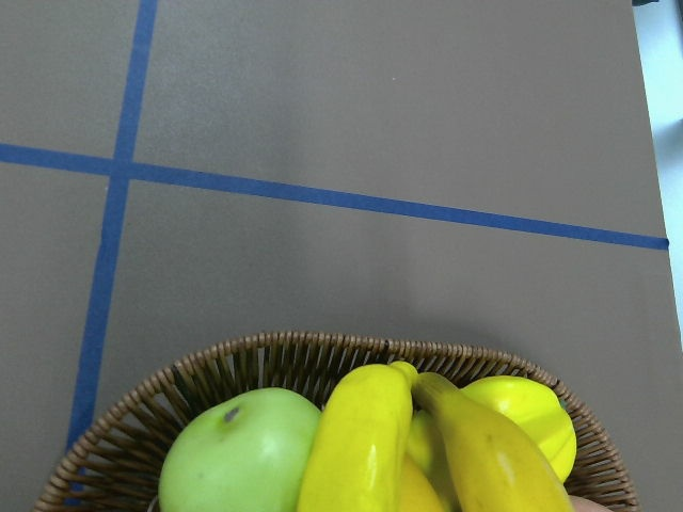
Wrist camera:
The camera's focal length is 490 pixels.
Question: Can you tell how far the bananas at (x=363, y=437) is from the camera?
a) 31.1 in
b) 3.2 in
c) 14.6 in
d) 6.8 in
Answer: d

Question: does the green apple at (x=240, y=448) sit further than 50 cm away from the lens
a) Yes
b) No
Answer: b

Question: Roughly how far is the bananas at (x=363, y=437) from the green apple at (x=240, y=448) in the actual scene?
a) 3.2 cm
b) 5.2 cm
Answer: b

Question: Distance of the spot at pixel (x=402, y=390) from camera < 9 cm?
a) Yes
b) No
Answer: b

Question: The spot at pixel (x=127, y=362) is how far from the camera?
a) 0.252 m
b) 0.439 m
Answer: a

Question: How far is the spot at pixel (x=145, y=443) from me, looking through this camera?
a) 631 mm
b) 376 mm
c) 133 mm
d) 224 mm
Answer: d

